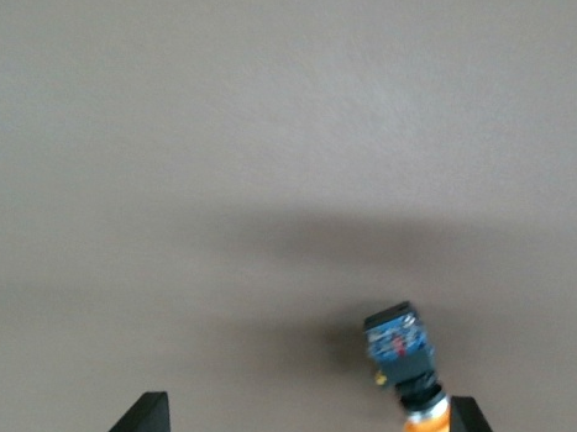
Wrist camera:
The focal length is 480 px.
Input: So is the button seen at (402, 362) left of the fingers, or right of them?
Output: I'd say right.
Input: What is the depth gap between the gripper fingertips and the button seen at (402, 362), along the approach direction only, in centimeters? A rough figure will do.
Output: The button seen at (402, 362): 12 centimeters.
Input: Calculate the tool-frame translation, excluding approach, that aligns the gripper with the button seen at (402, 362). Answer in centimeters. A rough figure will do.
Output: You'd move 5 centimeters to the right and 3 centimeters down.
